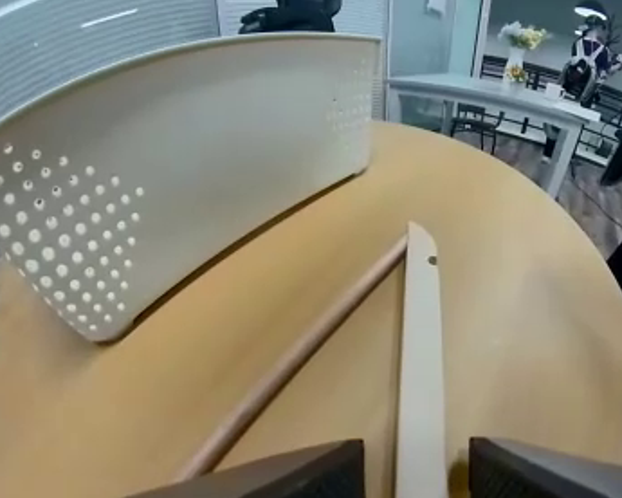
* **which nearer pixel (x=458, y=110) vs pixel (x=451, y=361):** Pixel (x=451, y=361).
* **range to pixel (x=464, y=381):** 10.2 centimetres.
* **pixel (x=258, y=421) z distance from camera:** 11.3 centimetres.
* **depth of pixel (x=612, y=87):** 173.3 centimetres.
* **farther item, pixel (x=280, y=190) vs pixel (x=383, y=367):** Pixel (x=280, y=190).
